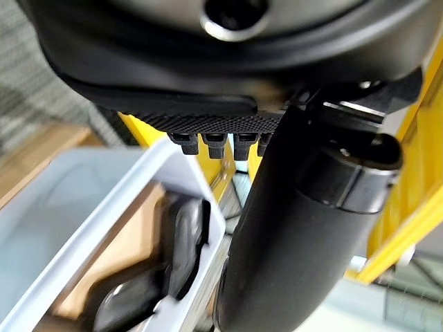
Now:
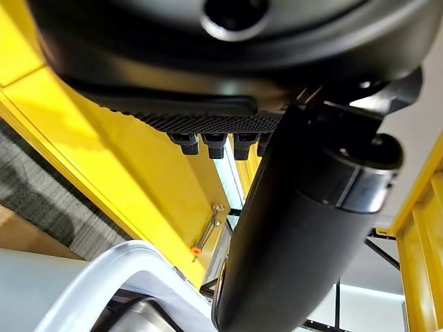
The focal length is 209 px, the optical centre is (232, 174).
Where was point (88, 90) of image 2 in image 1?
on the gripper
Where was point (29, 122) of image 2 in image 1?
hidden
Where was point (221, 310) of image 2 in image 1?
on the gripper
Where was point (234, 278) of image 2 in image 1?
on the gripper
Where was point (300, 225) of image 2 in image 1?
on the gripper
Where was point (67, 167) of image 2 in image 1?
hidden
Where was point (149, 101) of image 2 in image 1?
on the gripper
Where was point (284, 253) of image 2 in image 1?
on the gripper
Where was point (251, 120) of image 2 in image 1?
on the gripper
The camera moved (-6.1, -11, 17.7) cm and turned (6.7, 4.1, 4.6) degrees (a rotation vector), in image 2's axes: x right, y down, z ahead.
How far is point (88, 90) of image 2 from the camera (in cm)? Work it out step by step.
Same point in image 1: it moves with the camera, so can't triangulate
Depth ≈ 5.9 cm
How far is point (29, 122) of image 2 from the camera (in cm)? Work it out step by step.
Same point in image 1: hidden, so can't triangulate
Depth ≈ 34.0 cm
